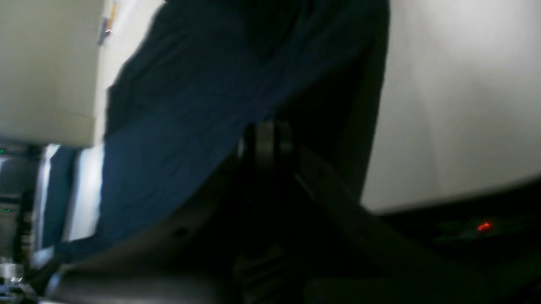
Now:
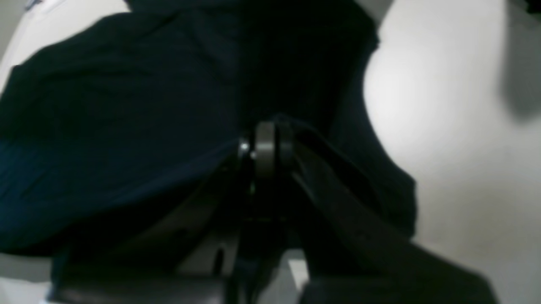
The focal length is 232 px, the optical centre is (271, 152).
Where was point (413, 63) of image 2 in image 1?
out of view
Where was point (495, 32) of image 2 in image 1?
out of view
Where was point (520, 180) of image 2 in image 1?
out of view
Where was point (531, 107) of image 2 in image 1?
out of view
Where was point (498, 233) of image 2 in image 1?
out of view
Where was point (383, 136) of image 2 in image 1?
out of view
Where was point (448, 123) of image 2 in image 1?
out of view
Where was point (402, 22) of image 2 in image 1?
out of view
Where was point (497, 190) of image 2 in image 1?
out of view
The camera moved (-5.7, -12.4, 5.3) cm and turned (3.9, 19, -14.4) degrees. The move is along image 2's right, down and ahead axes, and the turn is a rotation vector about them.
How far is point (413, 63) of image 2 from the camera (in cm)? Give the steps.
Same point in image 1: out of view, so can't triangulate
Depth by eye ≈ 19.7 cm
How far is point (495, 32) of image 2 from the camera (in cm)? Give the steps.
Same point in image 1: out of view, so can't triangulate
Depth by eye ≈ 18.3 cm
